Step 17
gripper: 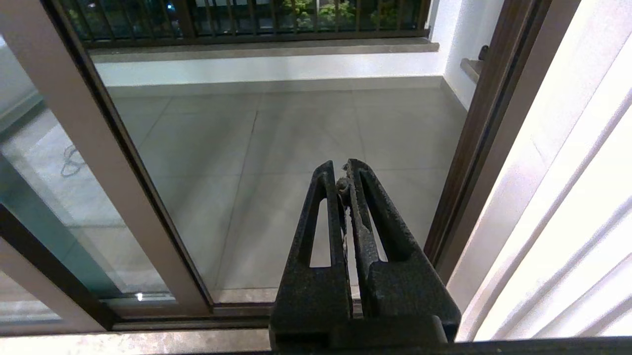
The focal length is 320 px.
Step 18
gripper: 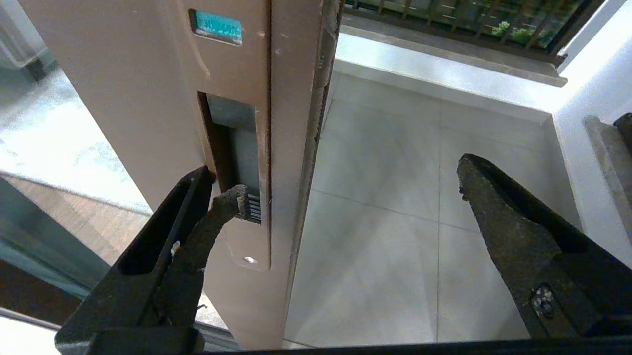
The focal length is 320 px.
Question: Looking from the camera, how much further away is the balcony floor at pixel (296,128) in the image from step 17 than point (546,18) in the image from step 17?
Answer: approx. 1.174 m

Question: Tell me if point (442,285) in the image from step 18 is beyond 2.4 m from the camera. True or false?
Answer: false

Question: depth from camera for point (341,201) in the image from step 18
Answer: approx. 1.250 m

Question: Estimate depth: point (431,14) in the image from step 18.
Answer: approx. 1.560 m

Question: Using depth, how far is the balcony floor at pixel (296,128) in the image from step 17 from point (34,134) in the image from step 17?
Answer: approx. 1.138 m

